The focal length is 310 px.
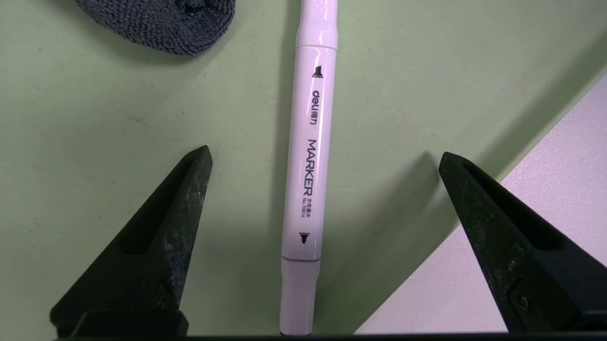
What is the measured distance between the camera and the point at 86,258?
0.421ft

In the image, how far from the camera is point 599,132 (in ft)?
0.447

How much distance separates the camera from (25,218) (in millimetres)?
125

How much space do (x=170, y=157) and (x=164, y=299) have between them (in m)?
0.066

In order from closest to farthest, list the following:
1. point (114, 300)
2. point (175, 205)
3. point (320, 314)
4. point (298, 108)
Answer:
1. point (114, 300)
2. point (175, 205)
3. point (298, 108)
4. point (320, 314)

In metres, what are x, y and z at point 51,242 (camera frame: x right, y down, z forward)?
(-0.105, 0.029, 0.127)

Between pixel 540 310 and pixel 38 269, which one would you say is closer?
pixel 540 310

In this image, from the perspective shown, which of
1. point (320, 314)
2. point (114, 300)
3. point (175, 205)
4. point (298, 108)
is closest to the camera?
point (114, 300)

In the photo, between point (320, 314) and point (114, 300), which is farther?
point (320, 314)

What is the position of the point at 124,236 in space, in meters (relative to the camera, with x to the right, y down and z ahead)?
(-0.046, 0.016, 0.079)

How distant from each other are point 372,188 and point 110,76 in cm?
11.7

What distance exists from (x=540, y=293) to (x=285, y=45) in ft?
0.376

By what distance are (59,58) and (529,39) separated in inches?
7.64

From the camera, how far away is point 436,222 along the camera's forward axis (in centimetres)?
13.5

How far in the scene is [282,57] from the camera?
0.124 m

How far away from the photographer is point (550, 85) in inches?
5.19

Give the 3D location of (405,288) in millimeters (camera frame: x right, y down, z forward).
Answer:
(47, 53, 139)

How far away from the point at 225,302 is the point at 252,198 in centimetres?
4.8

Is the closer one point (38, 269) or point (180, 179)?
point (180, 179)

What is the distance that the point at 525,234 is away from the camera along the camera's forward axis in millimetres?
82

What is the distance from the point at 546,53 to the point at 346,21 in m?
0.088

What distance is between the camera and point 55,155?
0.405ft

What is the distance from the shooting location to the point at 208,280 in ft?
0.434
